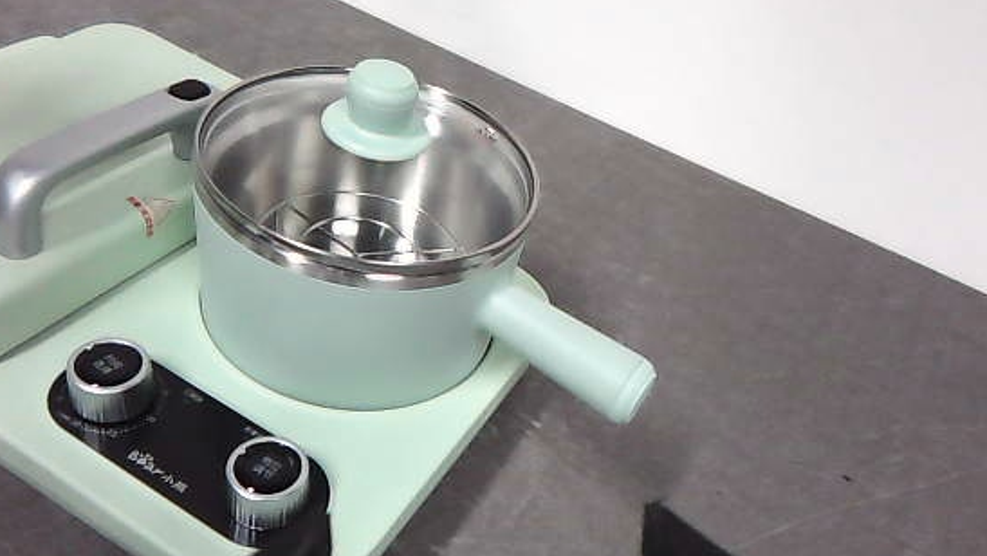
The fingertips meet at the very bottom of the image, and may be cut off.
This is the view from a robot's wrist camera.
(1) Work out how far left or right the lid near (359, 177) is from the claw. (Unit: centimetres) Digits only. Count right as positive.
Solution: -6.1
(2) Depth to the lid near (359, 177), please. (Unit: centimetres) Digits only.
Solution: 39.6
